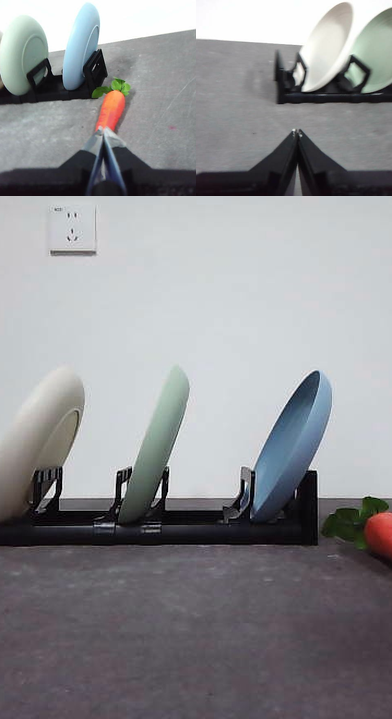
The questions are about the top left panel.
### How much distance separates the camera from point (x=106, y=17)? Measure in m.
0.724 m

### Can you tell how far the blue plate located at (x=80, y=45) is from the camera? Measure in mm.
345 mm

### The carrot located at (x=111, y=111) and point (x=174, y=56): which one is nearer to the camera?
the carrot located at (x=111, y=111)

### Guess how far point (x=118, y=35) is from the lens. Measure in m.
0.752 m

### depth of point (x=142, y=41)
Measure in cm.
68.0 cm

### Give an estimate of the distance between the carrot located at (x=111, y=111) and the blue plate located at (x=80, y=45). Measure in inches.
5.3 in

